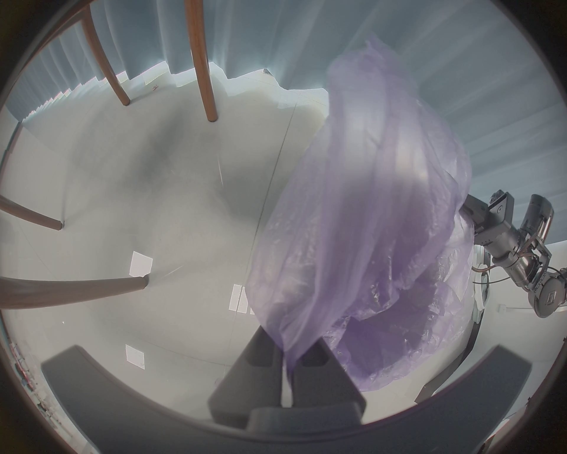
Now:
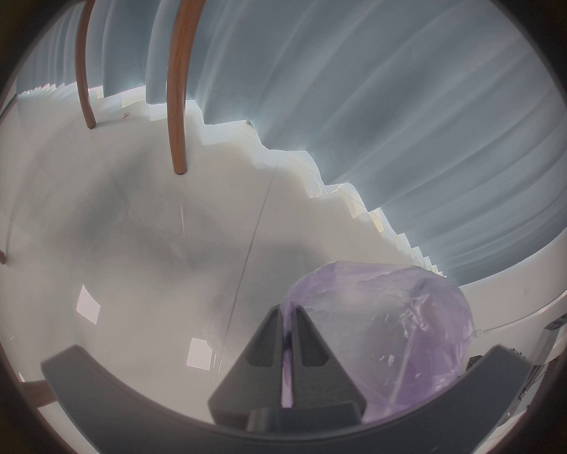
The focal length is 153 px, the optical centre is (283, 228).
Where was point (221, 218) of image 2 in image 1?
[251, 149]
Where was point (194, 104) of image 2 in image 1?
[214, 65]
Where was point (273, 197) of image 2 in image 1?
[294, 130]
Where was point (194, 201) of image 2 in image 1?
[228, 139]
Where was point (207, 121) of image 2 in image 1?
[229, 76]
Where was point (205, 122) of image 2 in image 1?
[228, 77]
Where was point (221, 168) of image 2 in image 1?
[246, 111]
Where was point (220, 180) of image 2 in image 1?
[247, 121]
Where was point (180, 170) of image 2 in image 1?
[213, 118]
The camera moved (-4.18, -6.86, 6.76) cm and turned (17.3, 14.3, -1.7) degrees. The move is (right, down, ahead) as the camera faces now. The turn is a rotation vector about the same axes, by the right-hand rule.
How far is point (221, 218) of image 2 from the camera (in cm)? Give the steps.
Same point in image 1: (251, 149)
Lens distortion: too large to triangulate
Depth by eye ≈ 28.2 cm
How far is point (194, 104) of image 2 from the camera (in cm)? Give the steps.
Same point in image 1: (214, 65)
Lens distortion: too large to triangulate
Depth by eye ≈ 36.5 cm
